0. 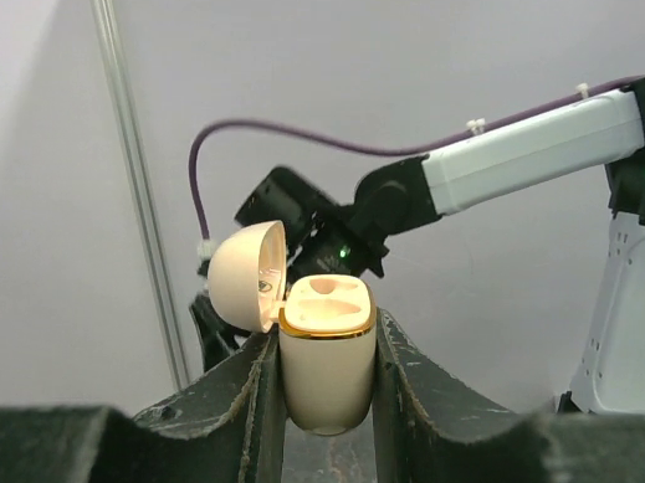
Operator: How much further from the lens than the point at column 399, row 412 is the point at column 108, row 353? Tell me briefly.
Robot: Around 31.5 in deeper.
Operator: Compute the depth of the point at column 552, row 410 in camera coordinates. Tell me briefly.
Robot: It's roughly 30.5 in from the lens.
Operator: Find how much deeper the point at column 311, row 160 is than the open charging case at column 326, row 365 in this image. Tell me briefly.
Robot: Just about 29.5 in.
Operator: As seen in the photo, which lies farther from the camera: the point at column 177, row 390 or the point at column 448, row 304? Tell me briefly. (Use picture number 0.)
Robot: I think the point at column 177, row 390.
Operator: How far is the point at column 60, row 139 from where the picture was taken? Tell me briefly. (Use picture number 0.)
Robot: 32.9 in from the camera.
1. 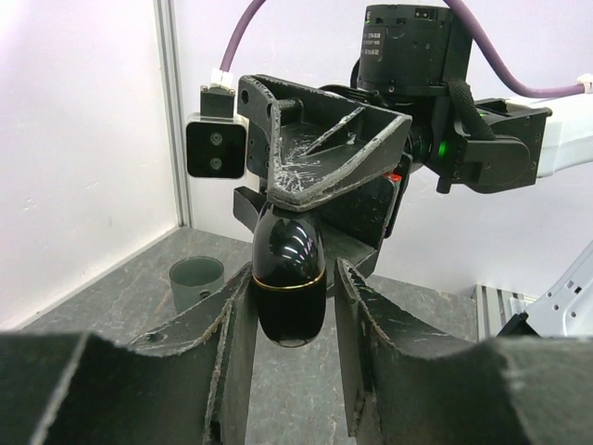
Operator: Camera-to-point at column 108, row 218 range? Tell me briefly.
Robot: The depth is 29.6 in.
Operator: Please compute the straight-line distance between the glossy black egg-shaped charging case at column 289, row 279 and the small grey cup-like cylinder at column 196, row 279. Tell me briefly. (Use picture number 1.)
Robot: Estimated: 21.7 in.
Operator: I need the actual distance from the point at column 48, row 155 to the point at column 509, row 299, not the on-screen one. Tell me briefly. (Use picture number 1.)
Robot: It's about 35.0 in.
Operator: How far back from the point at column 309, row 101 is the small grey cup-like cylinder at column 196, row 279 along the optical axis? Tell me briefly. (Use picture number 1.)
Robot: Close to 17.5 in.
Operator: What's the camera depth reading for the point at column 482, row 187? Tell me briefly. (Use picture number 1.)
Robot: The depth is 10.7 in.
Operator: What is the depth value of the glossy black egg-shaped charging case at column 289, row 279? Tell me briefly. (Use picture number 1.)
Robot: Roughly 4.5 in from the viewpoint.
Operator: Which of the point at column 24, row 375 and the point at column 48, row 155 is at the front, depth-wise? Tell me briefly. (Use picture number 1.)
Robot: Going with the point at column 24, row 375.
